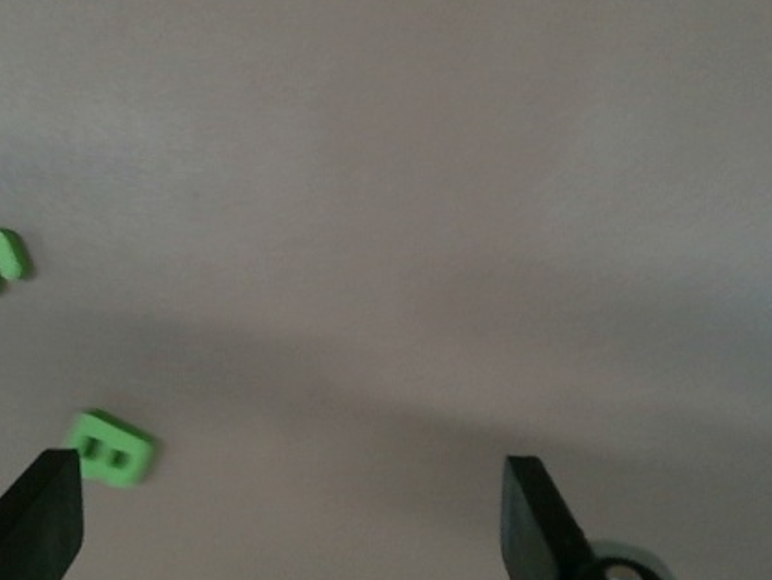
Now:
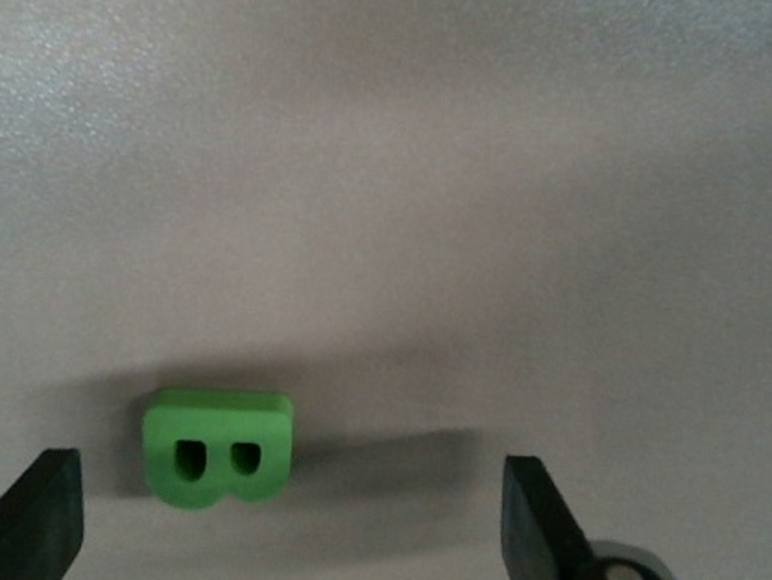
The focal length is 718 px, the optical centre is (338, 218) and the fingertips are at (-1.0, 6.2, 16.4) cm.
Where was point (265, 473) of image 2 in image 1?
[130, 472]
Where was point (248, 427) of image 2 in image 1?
[126, 442]
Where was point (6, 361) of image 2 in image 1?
[29, 360]
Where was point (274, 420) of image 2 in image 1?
[138, 443]
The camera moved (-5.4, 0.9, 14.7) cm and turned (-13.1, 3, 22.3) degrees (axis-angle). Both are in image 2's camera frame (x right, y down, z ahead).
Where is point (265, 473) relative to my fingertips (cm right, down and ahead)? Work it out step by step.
In image 1: (130, 472)
Lens distortion: small
Without the rotation = (130, 472) rotated by (13.1, -3, -22.3) degrees = (180, 367)
Disparity in y = 367 − 473 = -106 px
Pixels from centre = 367 − 218 = 149 px
Depth = (focal length × move down − pixels from centre × move ahead) ÷ disparity = (718 × 0.9 − 149 × 14.7) ÷ (-106) = (646.2 − 2190.3) ÷ (-106) = -1544.1 ÷ (-106) = 14.6 cm
Right of the camera = (x − centre x) × depth ÷ focal length = (265 − 338) × 14.6 ÷ 718 = -1.5 cm
Down from the camera = (y − centre y) × depth ÷ focal length = (473 − 218) × 14.6 ÷ 718 = 5.2 cm
Offset = (right, down, depth) − fingertips = (-1.5, 5.2, 14.6) − (-1.0, 6.2, 16.4) = (-0.5, -1.0, -1.8) cm
If I closed now, would that point be between the fingertips? maybe
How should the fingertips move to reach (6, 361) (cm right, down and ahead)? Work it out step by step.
In image 1: (29, 360)
Lens distortion: small
Without the rotation = (29, 360) rotated by (13.1, -3, -22.3) degrees = (42, 311)
Disparity in y = 311 − 361 = -50 px
Pixels from centre = 311 − 218 = 93 px
Depth = (focal length × move down − pixels from centre × move ahead) ÷ disparity = (718 × 0.9 − 93 × 14.7) ÷ (-50) = (646.2 − 1367.1) ÷ (-50) = -720.9 ÷ (-50) = 14.4 cm
Right of the camera = (x − centre x) × depth ÷ focal length = (6 − 338) × 14.4 ÷ 718 = -6.7 cm
Down from the camera = (y − centre y) × depth ÷ focal length = (361 − 218) × 14.4 ÷ 718 = 2.9 cm
Offset = (right, down, depth) − fingertips = (-6.7, 2.9, 14.4) − (-1.0, 6.2, 16.4) = (-5.7, -3.3, -2.0) cm
If I closed now, would that point be between the fingertips? no
